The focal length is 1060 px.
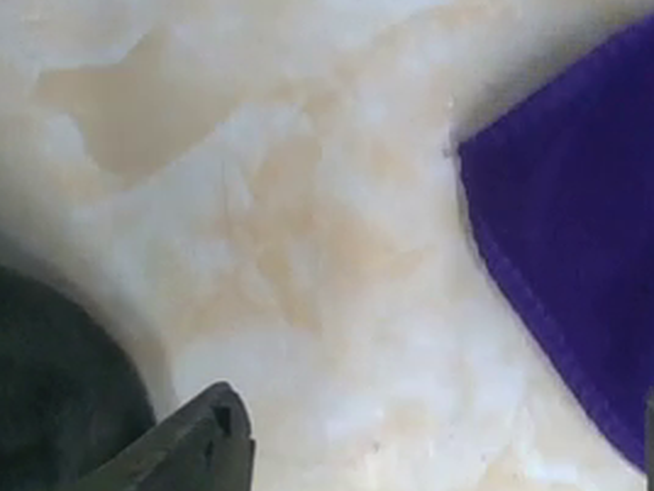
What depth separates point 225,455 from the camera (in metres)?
0.13

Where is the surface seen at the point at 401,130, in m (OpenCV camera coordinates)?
(0.017, -0.025, 0.234)

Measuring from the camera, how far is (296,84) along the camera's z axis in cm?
23.3

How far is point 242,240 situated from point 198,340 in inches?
1.00

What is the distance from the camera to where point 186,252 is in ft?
0.79

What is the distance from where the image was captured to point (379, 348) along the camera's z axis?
0.24 metres

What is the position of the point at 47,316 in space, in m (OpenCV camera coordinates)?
(-0.057, 0.015, 0.224)

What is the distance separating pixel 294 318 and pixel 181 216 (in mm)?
34

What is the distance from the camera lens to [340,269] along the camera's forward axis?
240mm

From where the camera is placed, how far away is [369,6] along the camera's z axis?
230mm

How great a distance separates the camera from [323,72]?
0.763 feet

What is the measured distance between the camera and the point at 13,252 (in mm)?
242

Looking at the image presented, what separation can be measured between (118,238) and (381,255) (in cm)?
5.8

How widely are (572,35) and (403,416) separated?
0.10 metres

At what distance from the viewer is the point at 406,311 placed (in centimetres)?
24.1

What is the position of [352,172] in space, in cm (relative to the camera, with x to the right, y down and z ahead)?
(0.6, -1.6, 23.6)

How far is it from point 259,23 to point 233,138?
0.03 m

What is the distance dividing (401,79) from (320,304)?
0.176 ft
